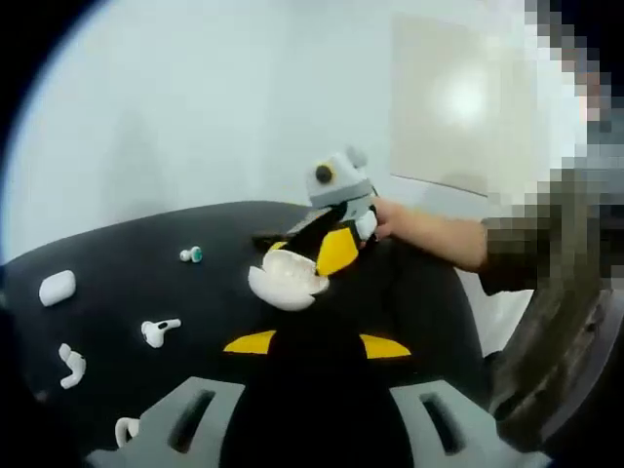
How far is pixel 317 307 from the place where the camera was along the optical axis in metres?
0.17

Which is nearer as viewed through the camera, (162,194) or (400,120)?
(162,194)

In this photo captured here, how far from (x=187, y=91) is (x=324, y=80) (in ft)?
1.55

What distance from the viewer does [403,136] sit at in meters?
0.55

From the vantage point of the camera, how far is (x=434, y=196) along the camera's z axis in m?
0.57

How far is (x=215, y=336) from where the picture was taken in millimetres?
114

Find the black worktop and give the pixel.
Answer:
(127, 253)

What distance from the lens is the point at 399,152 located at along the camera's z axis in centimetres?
57.6

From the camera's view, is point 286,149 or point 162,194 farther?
point 286,149

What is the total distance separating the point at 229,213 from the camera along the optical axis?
0.52 metres

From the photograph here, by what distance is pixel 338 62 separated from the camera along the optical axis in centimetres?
54.4

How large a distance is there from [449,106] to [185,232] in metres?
0.78

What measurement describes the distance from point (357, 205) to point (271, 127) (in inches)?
26.81

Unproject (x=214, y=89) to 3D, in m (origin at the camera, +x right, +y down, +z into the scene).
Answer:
(-0.344, -0.501, 0.486)

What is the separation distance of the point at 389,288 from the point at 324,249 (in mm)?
88

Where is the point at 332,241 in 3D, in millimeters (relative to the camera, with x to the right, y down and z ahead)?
(12, 1, 178)

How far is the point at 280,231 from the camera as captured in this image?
0.38m

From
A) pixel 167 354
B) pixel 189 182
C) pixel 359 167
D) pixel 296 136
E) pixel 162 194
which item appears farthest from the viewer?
pixel 296 136
